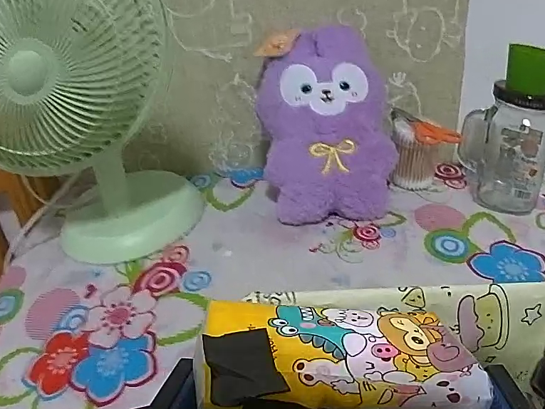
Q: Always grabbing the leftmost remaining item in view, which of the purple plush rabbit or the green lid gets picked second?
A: The green lid.
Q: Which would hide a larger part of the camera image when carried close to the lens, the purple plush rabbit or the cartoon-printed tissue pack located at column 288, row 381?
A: The purple plush rabbit.
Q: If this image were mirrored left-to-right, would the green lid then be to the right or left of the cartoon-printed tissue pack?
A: Left.
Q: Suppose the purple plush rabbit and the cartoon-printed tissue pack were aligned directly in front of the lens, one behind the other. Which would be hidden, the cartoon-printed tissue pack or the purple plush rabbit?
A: The purple plush rabbit.
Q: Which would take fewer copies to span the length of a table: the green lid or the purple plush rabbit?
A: The purple plush rabbit.
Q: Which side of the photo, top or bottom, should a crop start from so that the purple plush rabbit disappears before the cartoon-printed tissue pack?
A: Top.
